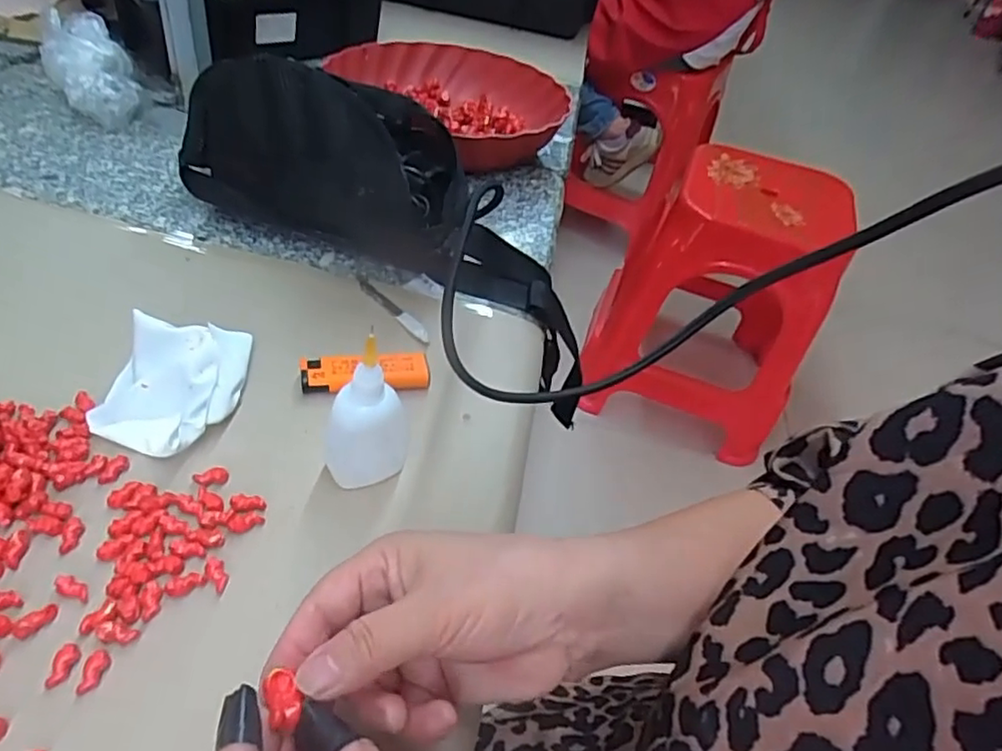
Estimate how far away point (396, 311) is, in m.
0.458
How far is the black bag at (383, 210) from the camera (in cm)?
49.4
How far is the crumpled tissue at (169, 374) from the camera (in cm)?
37.8
